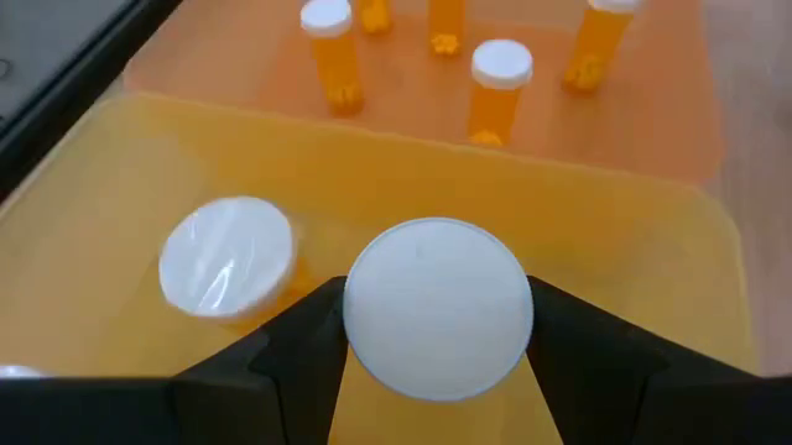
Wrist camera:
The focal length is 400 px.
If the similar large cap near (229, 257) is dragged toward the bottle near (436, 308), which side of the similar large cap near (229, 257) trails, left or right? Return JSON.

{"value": "left"}

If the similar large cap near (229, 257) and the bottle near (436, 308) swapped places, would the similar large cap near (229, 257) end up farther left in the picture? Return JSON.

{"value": "no"}

